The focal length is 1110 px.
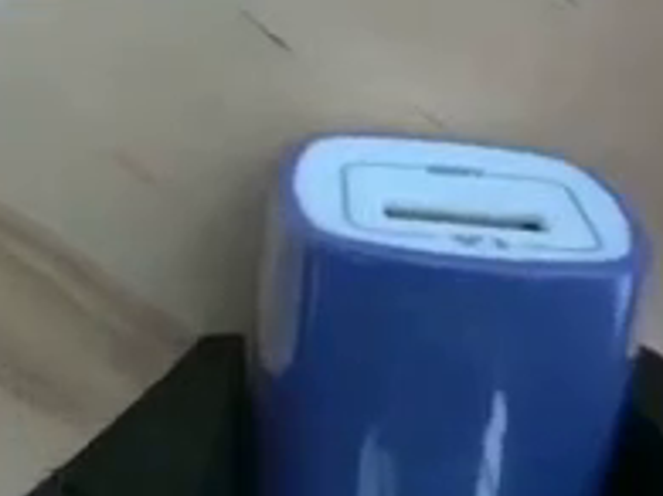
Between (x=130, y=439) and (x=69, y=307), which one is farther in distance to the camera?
(x=69, y=307)

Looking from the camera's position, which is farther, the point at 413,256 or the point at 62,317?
the point at 62,317

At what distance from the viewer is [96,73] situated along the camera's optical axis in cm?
9.5

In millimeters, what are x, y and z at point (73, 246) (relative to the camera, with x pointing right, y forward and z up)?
(-24, 101, 0)

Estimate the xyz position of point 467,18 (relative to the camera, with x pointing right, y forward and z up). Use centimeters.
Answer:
(1.2, 9.7, 2.0)

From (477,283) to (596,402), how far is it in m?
0.014

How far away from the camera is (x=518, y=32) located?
98 mm

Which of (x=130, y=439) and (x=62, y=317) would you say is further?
(x=62, y=317)

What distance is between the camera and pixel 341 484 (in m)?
0.083

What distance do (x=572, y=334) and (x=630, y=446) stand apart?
0.039ft

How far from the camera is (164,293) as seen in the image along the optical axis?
4.11 inches

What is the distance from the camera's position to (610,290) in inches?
3.16

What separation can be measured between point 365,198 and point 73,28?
0.030 m

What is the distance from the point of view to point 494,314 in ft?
0.258

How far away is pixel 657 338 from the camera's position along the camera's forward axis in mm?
113

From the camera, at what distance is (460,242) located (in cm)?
8.0

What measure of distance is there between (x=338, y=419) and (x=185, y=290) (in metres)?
0.028

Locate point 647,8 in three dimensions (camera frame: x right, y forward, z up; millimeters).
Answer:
(28, 98, 21)

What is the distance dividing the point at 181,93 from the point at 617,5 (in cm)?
3.9

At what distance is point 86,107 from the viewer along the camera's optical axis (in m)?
0.096
